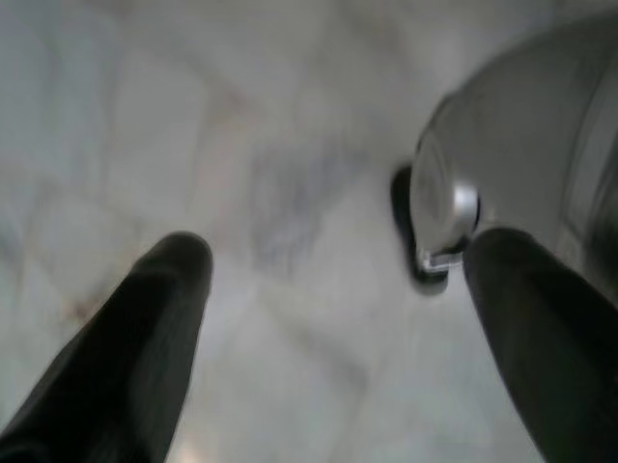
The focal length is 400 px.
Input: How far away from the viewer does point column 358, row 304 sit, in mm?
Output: Approximately 617 mm
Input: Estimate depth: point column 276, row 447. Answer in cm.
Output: Approximately 70.2 cm
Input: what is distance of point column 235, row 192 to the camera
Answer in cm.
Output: Approximately 59.6 cm
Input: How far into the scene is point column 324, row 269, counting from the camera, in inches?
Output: Approximately 24.0 in
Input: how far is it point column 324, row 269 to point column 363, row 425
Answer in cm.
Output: Approximately 28.7 cm
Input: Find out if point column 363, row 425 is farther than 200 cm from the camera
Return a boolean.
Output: False
